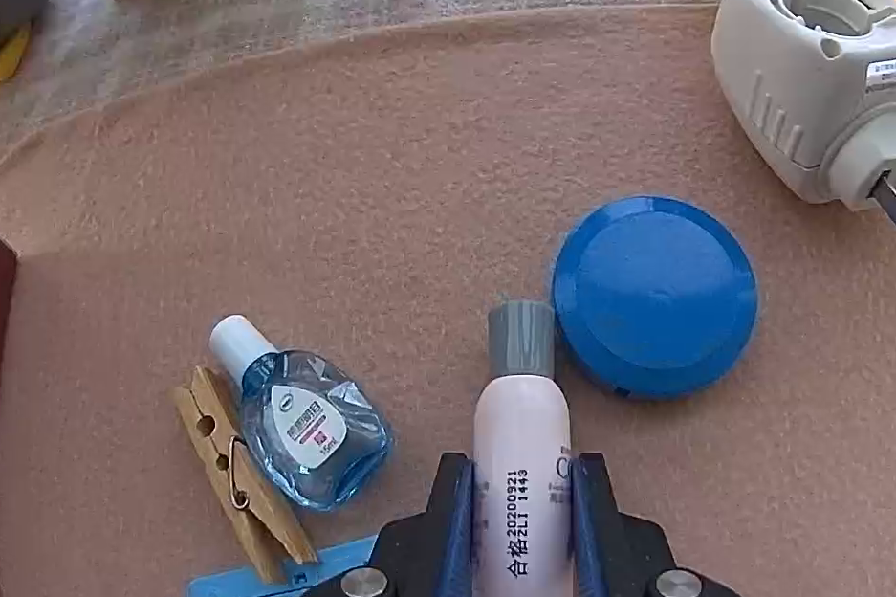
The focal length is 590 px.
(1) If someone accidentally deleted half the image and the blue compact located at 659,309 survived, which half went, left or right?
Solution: left
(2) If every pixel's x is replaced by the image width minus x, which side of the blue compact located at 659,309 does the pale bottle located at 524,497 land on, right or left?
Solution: right
